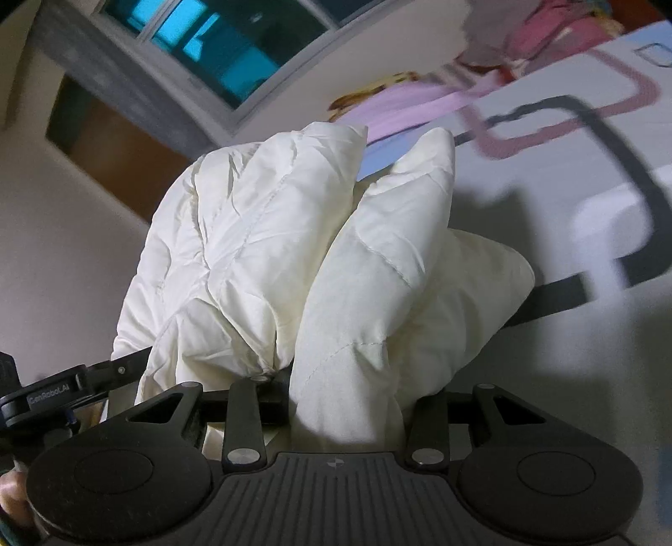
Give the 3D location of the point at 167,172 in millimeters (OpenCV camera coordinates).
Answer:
(-1153, -822, 1882)

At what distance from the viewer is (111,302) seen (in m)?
2.002

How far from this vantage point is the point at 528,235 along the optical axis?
0.627 ft

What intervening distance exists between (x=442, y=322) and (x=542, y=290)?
123 mm

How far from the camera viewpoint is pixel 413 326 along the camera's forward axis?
0.090 m

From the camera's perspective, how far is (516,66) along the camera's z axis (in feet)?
2.309

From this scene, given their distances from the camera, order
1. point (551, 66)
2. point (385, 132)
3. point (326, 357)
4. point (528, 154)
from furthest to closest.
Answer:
point (385, 132) > point (551, 66) > point (528, 154) > point (326, 357)

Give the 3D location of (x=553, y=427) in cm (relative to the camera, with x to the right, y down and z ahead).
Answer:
(5.2, 3.2, 5.5)

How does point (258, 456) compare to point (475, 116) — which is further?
point (475, 116)

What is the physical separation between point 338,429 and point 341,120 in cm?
75.7

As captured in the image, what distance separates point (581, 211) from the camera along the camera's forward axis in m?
0.167

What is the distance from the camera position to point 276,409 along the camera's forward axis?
0.082 metres

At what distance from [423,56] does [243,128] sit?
1.118 metres

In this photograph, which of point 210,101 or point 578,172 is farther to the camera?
point 210,101

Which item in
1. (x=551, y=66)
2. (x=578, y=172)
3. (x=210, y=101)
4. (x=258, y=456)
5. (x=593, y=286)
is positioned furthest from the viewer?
(x=210, y=101)

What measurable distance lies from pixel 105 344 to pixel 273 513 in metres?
2.508

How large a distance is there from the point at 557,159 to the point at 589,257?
0.353 ft

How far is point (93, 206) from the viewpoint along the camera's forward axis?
200.3 centimetres

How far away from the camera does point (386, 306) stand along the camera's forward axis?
7.9 cm

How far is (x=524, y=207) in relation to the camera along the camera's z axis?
20.5 cm

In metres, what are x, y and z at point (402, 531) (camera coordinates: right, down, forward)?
(0.011, 0.037, 0.037)

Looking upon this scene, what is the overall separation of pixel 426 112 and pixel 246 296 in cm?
54.5

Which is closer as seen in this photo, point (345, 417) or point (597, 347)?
point (345, 417)
